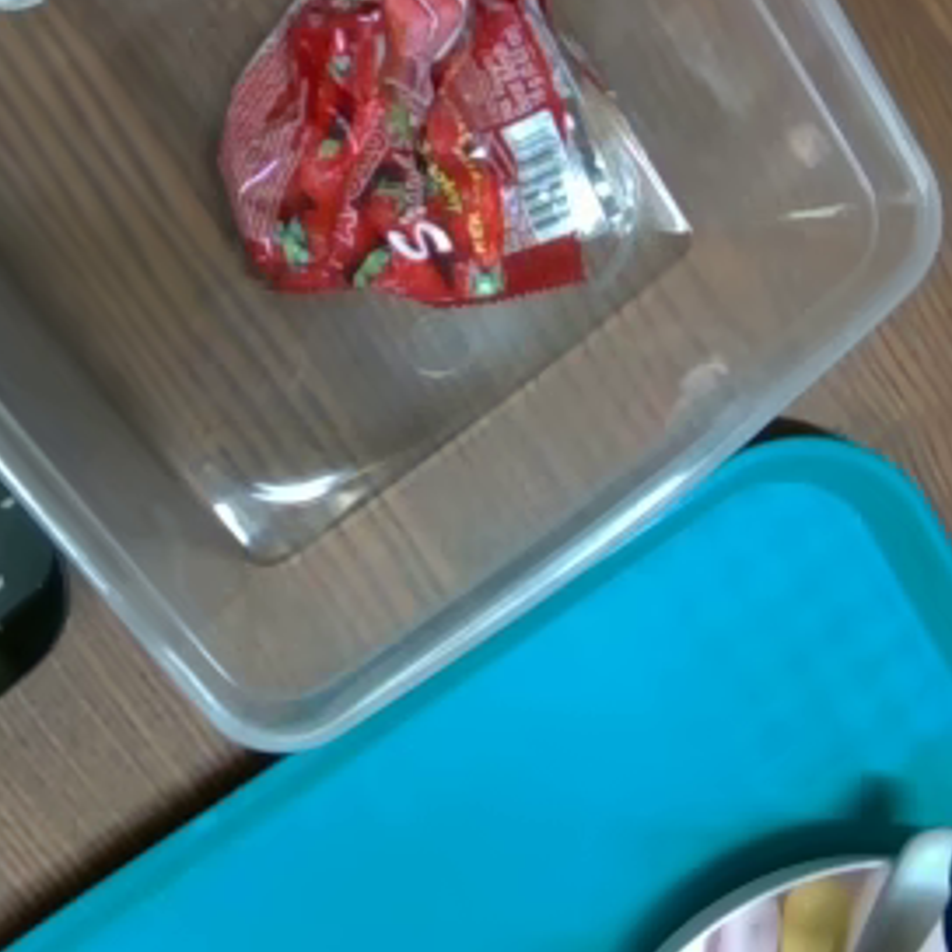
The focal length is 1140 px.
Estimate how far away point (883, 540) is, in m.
0.347
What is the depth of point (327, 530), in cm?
32.3
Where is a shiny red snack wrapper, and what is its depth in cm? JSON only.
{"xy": [407, 166], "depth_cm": 28.8}
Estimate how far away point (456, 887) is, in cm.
34.0
